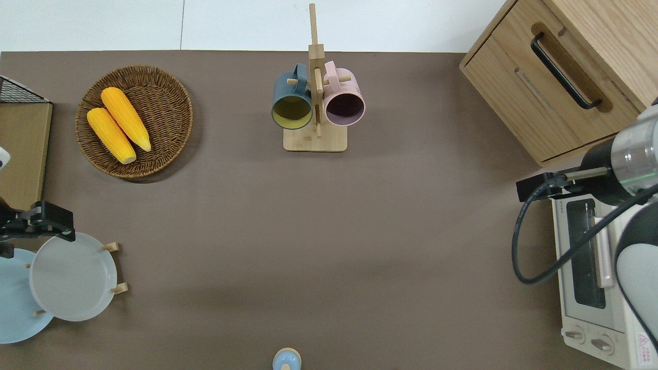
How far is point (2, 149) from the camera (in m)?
0.41
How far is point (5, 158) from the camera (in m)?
0.41
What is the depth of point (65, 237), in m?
0.53
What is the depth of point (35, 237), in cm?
49.2
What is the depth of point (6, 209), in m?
0.45
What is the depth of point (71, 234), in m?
0.54
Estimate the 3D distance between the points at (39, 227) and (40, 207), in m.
0.05
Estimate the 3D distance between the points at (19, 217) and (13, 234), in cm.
2.6
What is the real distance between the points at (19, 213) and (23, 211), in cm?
0.5
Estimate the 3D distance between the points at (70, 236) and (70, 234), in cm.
0.9
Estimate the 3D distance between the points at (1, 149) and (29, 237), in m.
0.14
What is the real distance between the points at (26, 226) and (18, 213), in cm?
2.0
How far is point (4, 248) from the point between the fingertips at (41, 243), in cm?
4.4
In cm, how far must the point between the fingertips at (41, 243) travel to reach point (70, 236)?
5.2
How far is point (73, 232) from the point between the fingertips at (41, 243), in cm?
5.4
